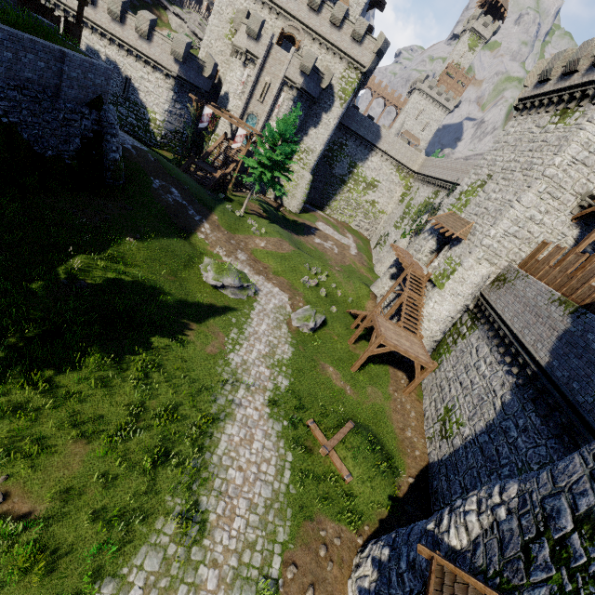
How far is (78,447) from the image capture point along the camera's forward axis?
8852 millimetres

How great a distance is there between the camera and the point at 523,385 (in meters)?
12.9

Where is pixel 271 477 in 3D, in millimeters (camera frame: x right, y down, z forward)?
(-958, 6741, 11148)

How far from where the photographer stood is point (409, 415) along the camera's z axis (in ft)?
59.5

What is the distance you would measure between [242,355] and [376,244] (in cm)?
3956

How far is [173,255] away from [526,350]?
64.0ft

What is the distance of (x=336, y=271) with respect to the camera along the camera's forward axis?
30078 mm

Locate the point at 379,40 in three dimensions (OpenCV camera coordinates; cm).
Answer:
(985, -3078, 3562)

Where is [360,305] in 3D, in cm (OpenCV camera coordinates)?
(602, 76, 2852)

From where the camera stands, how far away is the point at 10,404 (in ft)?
29.0

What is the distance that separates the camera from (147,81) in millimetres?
33750

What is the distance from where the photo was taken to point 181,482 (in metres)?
9.52

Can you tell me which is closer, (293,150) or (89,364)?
(89,364)

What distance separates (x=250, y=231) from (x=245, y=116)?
63.2 ft

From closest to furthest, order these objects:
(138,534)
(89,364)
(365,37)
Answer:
(138,534) → (89,364) → (365,37)

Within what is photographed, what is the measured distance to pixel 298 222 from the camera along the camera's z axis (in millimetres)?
41312

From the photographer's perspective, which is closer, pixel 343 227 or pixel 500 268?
pixel 500 268

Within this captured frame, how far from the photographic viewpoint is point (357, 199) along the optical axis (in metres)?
52.2

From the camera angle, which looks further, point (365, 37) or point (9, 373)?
point (365, 37)

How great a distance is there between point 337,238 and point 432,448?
3287 centimetres

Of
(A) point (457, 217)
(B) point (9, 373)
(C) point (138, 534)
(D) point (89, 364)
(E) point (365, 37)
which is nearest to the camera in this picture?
(C) point (138, 534)

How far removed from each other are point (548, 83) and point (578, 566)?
28.7m

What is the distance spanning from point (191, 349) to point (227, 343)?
207cm
